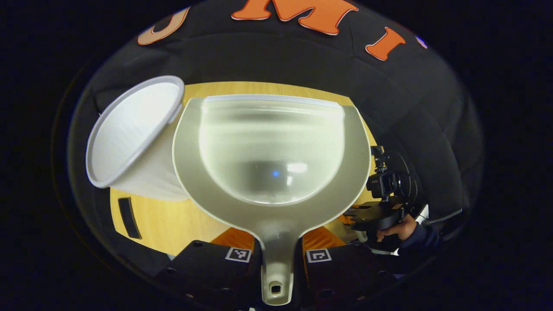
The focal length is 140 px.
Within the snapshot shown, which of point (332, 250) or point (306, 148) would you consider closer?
point (332, 250)

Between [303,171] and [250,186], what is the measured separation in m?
0.059

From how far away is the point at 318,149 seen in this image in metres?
0.150

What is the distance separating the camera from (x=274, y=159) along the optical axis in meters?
0.145

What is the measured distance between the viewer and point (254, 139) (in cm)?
14.5

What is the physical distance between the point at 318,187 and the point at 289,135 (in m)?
0.072

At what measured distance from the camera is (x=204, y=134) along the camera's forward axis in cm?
13.9

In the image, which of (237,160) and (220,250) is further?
(237,160)

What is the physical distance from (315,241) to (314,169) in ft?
0.280

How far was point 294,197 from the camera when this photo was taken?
5.45 inches

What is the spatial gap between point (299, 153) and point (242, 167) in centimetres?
6.3

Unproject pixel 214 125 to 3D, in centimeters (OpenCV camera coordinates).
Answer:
(-6.9, -4.2, 14.0)

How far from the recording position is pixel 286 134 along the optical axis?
148 mm

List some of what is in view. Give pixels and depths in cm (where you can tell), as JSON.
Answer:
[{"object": "white ribbed garbage bin", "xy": [129, 129]}, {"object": "pale dustpan", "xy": [272, 164], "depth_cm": 14.4}]

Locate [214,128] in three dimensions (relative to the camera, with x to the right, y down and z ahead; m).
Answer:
(-0.069, -0.038, 0.141)

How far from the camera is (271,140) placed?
14.7 centimetres

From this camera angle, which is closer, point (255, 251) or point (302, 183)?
point (255, 251)

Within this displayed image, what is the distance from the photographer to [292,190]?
5.51 inches
